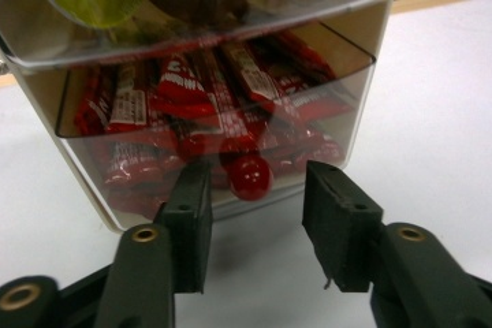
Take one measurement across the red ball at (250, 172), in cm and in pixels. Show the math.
True span ~ 1.7 cm
Edges: (250, 155), (250, 200)
Apparent span = 200 - 155 = 45 px
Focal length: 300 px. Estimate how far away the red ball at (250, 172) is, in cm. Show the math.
Depth = focal length * true span / apparent span = 300 * 1.7 / 45 = 11.3 cm
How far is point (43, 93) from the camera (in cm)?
9.5
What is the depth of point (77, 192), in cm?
19.0
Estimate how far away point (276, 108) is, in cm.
12.1
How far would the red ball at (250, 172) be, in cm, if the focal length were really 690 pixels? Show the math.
Depth = focal length * true span / apparent span = 690 * 1.7 / 45 = 26.1 cm
